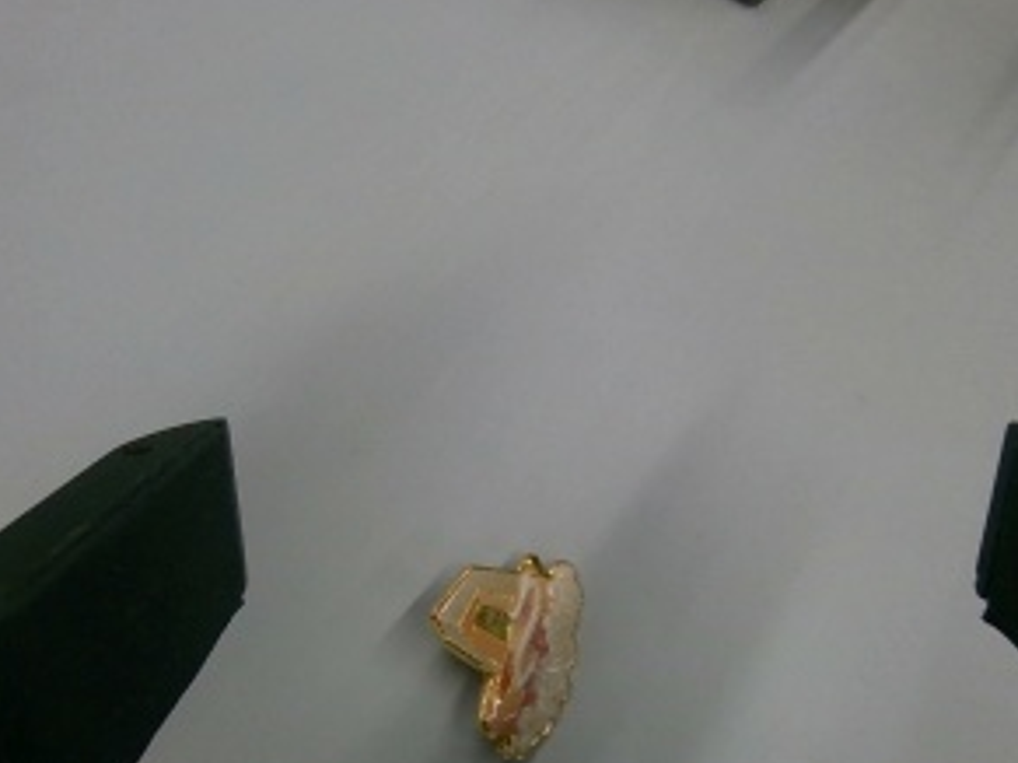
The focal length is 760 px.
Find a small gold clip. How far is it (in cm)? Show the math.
Position in the image: (512, 656)
Opposite edges: (490, 568), (559, 721)
Apparent size = sqrt((559 - 490)^2 + (721 - 568)^2) = 168 px
Actual size ≈ 3.3 cm
Depth = focal length * actual size / apparent size = 760 * 3.3 / 168 = 14.9 cm
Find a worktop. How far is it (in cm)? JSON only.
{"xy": [502, 239], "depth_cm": 20.8}
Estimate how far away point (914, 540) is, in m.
0.181
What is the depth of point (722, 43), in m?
0.259
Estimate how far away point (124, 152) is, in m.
0.207
